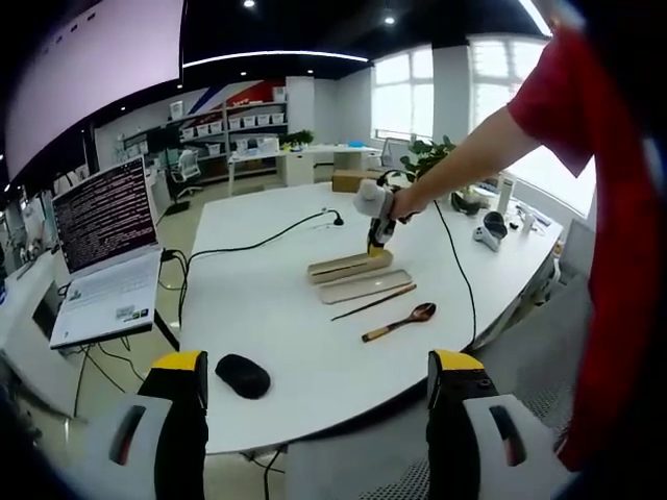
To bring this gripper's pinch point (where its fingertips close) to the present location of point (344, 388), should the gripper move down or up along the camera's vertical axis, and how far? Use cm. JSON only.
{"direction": "down", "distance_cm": 17.0}

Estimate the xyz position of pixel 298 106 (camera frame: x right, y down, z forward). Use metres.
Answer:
(-0.756, -3.390, 4.225)

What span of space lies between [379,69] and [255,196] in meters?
4.04

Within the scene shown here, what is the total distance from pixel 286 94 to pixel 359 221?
15.852 ft

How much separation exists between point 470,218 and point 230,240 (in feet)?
3.26

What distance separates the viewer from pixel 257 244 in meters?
0.71

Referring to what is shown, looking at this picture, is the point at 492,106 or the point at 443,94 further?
the point at 443,94

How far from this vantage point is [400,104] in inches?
118.39

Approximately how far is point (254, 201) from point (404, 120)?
324.4cm

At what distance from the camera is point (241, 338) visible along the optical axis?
0.40 m

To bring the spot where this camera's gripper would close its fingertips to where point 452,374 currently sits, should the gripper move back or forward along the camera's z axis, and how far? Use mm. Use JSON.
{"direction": "back", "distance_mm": 46}

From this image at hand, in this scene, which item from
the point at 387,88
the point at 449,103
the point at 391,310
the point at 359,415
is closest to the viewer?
the point at 359,415

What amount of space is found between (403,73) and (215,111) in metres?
3.79

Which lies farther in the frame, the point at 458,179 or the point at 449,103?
the point at 449,103

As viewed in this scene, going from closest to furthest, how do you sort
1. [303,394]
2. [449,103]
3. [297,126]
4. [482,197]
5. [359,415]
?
[359,415] < [303,394] < [482,197] < [449,103] < [297,126]

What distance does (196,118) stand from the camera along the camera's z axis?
11.073 feet

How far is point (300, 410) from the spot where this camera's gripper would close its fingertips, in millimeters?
256

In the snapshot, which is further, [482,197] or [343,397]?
[482,197]

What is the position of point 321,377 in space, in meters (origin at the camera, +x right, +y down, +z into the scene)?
(-0.017, 0.210, 0.333)

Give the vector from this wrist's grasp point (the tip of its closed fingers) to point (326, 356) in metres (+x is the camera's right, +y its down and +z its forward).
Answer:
(-0.006, 0.135, 0.244)

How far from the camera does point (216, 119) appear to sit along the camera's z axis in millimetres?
3589

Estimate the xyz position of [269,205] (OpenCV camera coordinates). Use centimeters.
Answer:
(-29.3, -22.7, 99.7)

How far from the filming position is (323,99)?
440.4cm

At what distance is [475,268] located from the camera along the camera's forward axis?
1.804 ft

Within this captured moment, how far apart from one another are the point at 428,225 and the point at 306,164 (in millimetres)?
2501

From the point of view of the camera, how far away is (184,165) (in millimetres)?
3139

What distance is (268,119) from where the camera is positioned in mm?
4079
